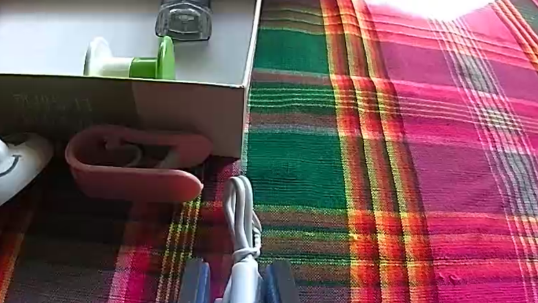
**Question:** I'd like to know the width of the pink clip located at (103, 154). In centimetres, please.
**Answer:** 2.5 centimetres

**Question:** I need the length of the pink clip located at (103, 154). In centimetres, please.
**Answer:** 4.0 centimetres

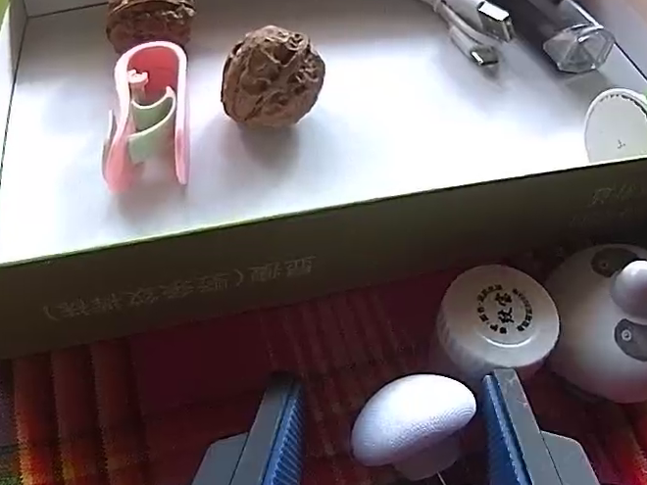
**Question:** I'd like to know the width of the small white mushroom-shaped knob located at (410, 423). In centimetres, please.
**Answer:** 1.8 centimetres

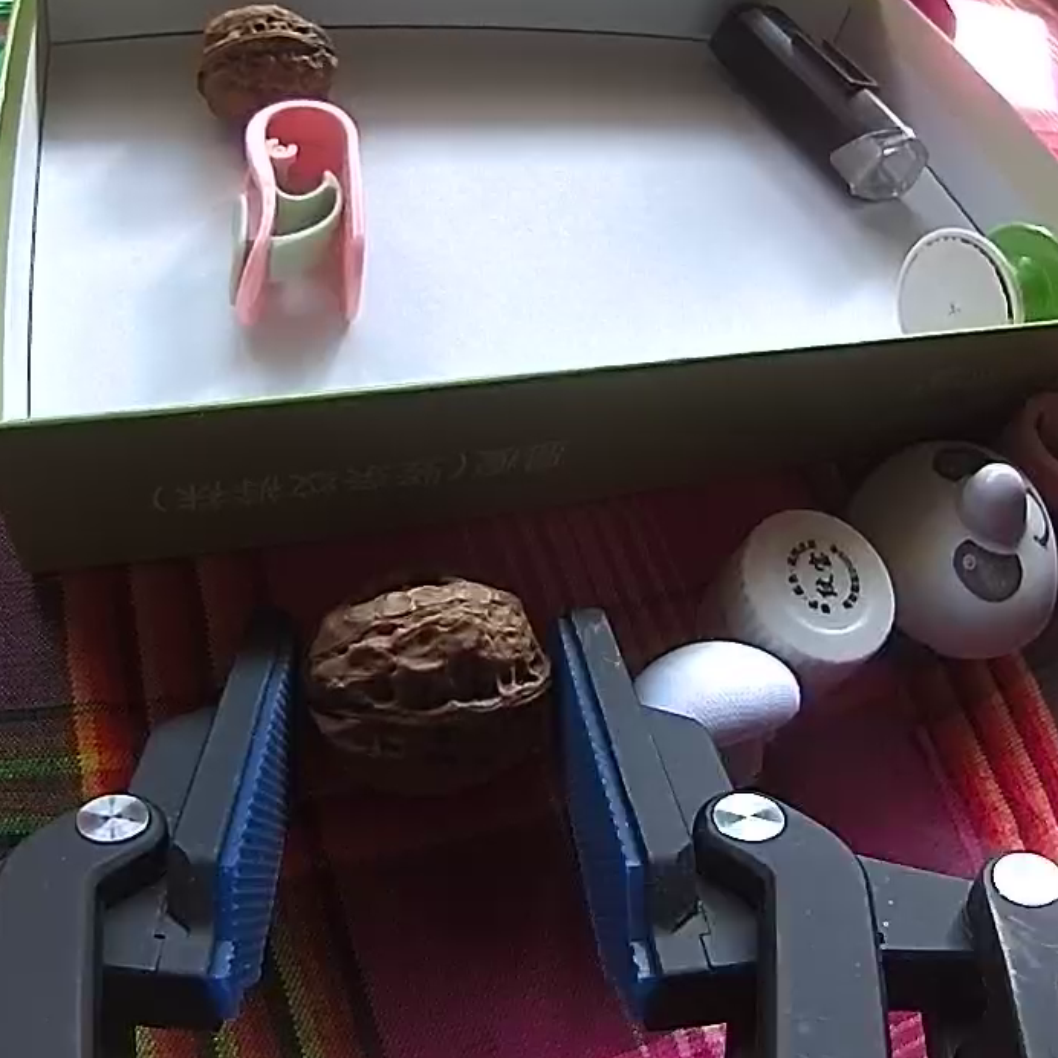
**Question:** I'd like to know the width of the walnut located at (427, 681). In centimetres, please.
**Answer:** 2.9 centimetres

